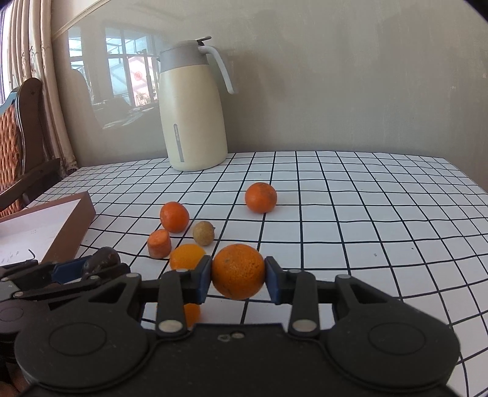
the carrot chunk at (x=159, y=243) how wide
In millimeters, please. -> 27 mm
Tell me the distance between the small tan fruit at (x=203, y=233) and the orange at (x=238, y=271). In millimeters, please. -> 129 mm
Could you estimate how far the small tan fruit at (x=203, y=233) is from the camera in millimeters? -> 242 mm
